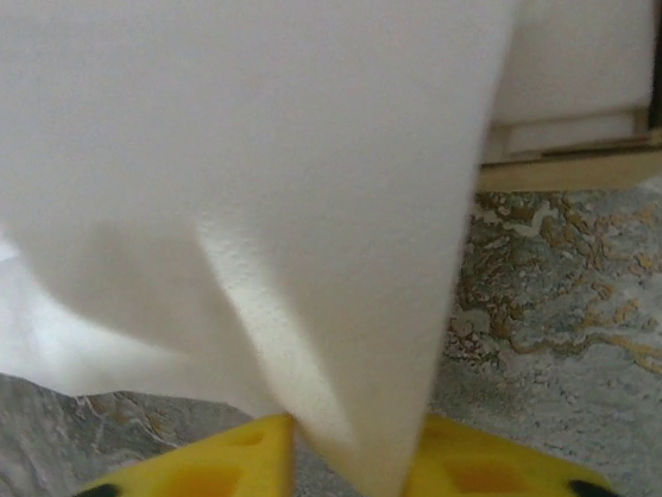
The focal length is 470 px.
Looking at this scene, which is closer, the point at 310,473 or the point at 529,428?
the point at 529,428

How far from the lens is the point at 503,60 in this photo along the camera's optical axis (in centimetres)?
8.5

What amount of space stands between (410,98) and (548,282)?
0.055m

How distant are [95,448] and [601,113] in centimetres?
18.3

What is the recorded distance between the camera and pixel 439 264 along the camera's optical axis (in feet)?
0.268

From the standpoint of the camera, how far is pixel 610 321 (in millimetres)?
102

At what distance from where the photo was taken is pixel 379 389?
8.2cm

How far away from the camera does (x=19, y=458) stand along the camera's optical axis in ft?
0.593

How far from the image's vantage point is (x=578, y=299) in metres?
0.105

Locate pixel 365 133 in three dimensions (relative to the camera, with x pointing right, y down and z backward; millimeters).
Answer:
(7, -22, -88)

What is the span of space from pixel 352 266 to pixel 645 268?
6.7 cm

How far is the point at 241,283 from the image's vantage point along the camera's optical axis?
0.093 metres

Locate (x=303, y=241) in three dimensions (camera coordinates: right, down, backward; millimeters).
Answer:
(-5, -1, -88)

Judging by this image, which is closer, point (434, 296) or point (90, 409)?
point (434, 296)

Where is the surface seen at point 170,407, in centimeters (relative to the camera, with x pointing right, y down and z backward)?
(-5.3, 5.2, -15.1)

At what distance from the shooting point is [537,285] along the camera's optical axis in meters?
0.108

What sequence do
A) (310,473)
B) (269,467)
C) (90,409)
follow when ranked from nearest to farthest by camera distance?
(269,467)
(310,473)
(90,409)

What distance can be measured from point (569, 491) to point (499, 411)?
54 millimetres

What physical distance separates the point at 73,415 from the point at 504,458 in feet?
0.522

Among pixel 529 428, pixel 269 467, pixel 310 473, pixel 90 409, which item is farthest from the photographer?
pixel 90 409

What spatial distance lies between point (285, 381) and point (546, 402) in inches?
2.50

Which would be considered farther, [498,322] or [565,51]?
[498,322]

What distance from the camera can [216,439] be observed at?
3.09 inches
